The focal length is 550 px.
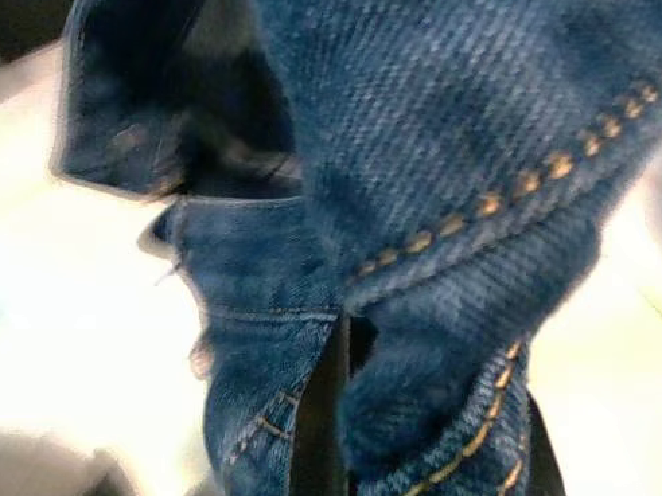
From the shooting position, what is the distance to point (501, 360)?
6.0 centimetres

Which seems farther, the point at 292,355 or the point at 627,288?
the point at 627,288

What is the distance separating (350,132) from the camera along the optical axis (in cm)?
6.2

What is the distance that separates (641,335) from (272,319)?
2.803 feet

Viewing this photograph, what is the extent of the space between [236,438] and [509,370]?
0.076 meters

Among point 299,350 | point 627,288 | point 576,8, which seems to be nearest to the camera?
point 576,8

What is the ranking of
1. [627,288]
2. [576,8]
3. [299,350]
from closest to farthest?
[576,8] < [299,350] < [627,288]

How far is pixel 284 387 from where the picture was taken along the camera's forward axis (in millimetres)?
112

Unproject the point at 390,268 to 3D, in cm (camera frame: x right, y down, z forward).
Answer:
(0.7, 0.2, 6.0)

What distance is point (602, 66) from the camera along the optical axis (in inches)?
2.19

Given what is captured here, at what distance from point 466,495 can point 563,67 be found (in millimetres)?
47

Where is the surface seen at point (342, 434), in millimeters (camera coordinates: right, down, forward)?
(1, 21, 64)

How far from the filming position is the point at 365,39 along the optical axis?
60mm

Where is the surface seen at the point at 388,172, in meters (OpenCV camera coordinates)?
(0.006, -0.008, 0.060)

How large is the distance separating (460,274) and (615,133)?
23 mm

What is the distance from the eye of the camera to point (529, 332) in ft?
0.206

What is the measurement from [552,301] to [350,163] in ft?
0.091

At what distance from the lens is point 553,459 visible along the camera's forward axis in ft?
0.216

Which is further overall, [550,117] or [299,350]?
[299,350]

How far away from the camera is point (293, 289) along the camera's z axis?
126mm

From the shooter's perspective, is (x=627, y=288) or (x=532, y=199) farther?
(x=627, y=288)

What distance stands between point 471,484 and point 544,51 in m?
0.047

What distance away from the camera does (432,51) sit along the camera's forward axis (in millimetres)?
57
